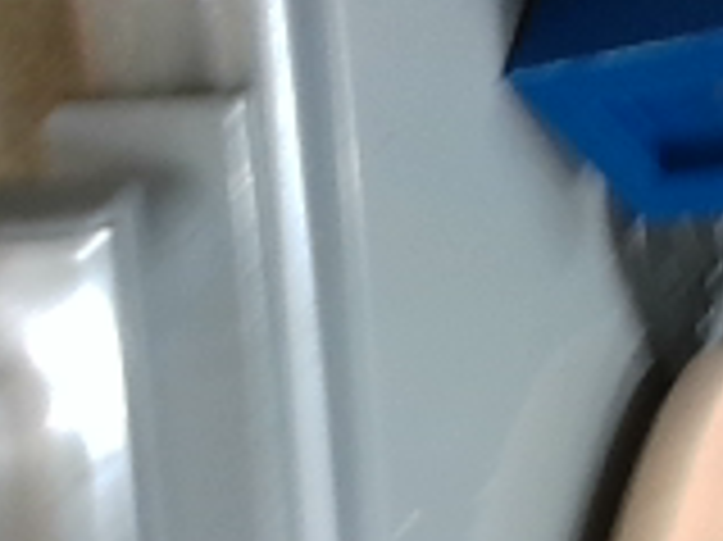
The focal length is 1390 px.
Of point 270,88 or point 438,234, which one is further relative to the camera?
point 438,234

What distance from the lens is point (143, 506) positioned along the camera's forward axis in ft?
0.392

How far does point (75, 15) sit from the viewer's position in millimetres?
159

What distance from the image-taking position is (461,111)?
0.192 m

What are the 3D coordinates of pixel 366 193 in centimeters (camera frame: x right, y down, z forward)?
(0.1, -0.9, 17.1)

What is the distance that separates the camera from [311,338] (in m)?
0.167

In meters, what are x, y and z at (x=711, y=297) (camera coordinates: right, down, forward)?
(0.080, 0.006, 0.317)

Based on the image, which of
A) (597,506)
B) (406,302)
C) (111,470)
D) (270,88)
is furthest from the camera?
(597,506)

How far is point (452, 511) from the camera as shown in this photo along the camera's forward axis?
0.204 metres

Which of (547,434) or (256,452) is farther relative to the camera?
(547,434)

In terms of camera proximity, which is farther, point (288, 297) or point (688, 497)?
point (688, 497)

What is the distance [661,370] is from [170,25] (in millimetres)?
167

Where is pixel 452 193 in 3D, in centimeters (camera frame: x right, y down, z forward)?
(1.3, -1.1, 19.3)

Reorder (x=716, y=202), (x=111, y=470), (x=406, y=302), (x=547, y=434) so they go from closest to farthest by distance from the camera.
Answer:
(x=111, y=470), (x=406, y=302), (x=716, y=202), (x=547, y=434)

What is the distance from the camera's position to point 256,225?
160 millimetres

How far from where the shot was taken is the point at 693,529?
0.253m

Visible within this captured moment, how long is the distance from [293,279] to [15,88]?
0.110 metres

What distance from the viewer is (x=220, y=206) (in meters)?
0.159

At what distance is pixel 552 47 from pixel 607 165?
0.083 ft

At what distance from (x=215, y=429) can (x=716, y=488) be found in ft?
0.431

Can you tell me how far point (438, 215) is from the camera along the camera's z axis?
189 mm
